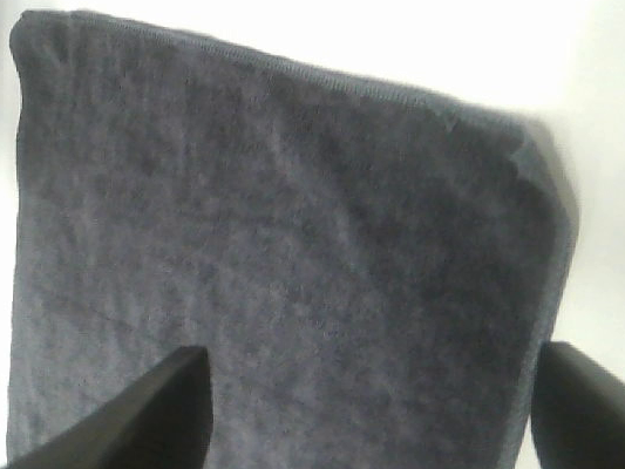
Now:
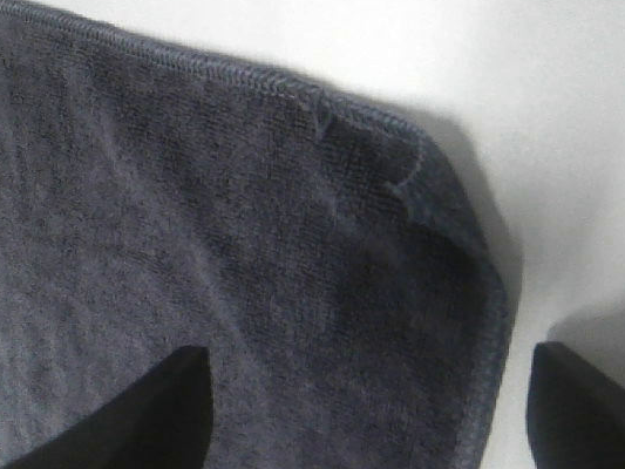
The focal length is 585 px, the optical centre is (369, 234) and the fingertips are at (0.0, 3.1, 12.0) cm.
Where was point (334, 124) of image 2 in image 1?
[458, 124]
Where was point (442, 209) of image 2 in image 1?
[537, 172]
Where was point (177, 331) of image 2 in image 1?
[312, 280]
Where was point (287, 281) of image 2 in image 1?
[409, 235]
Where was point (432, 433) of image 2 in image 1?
[512, 334]
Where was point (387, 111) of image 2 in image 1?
[498, 114]
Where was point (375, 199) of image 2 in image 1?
[485, 172]
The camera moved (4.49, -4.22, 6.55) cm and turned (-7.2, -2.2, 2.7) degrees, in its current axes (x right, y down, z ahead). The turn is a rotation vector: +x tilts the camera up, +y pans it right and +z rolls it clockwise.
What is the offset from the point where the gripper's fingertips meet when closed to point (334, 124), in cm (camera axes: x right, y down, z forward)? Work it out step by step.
Match in image 1: (458, 124)
Lens distortion: small
Without the rotation = (458, 124) rotated by (7.2, 2.2, -2.7) degrees = (477, 40)
Shift in x = 477 - 334 = 143 px
Pixels from centre = 477 - 369 = 108 px
Depth = (focal length × move right - pixels from centre × move ahead) / shift = (585 × 4.49 - 108 × 6.55) / 143 = (2626.65 - 707.4) / 143 = 1919.25 / 143 = 13.4 cm
Right of the camera = (x - centre x) × depth / focal length = (334 - 369) × 13.4 / 585 = -0.8 cm
Down from the camera = (y - centre y) × depth / focal length = (124 - 234) × 13.4 / 585 = -2.5 cm
From the fingertips = (right, down, depth) - fingertips = (-0.8, -2.5, 13.4) - (0.0, 3.1, 12.0) = (-0.8, -5.6, 1.4) cm
Between the fingers? no
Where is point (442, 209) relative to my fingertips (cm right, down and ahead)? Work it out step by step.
Match in image 1: (537, 172)
Lens distortion: small
Without the rotation = (537, 172) rotated by (7.2, 2.2, -2.7) degrees = (561, 86)
Shift in y = 86 - 209 = -123 px
Pixels from centre = 86 - 234 = -148 px
Depth = (focal length × move down - pixels from centre × move ahead) / shift = (585 × (-4.22) - (-148) × 6.55) / (-123) = (-2468.7 - (-969.4)) / (-123) = -1499.3 / (-123) = 12.2 cm
Right of the camera = (x - centre x) × depth / focal length = (442 - 369) × 12.2 / 585 = 1.5 cm
Down from the camera = (y - centre y) × depth / focal length = (209 - 234) × 12.2 / 585 = -0.5 cm
From the fingertips = (right, down, depth) - fingertips = (1.5, -0.5, 12.2) - (0.0, 3.1, 12.0) = (1.5, -3.6, 0.2) cm
Between the fingers? no
